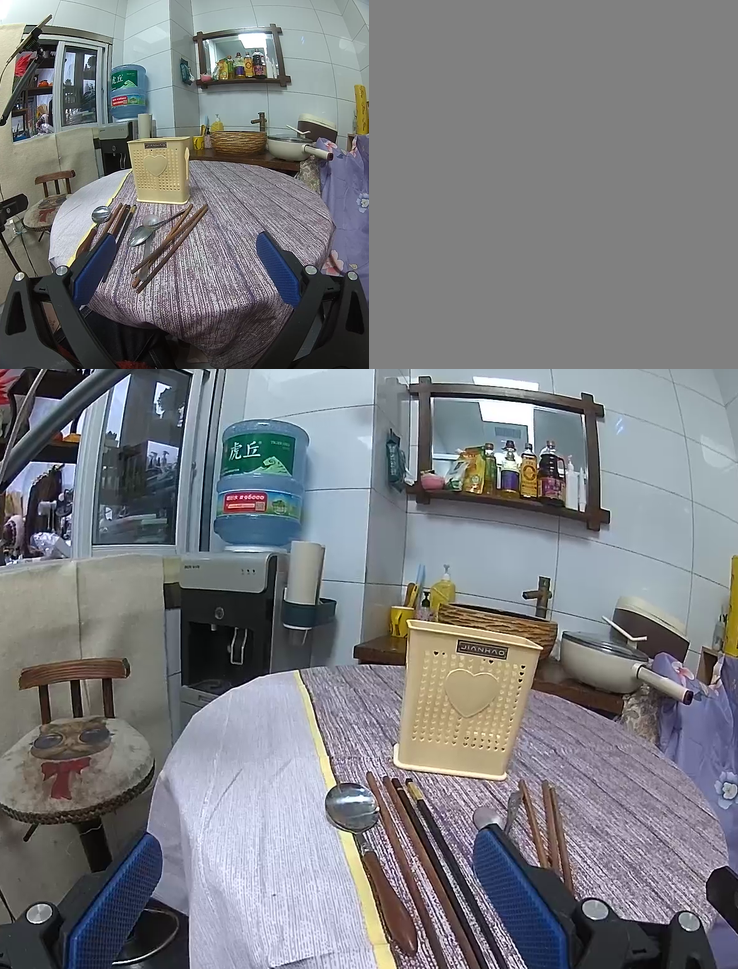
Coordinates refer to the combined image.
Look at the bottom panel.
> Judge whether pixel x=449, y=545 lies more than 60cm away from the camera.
Yep.
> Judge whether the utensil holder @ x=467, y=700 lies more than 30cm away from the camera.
Yep.
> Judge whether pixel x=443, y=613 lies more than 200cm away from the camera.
Nope.
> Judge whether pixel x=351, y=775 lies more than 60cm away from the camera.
Nope.
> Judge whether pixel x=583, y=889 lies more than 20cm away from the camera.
Yep.
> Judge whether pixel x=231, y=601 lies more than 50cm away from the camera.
Yep.
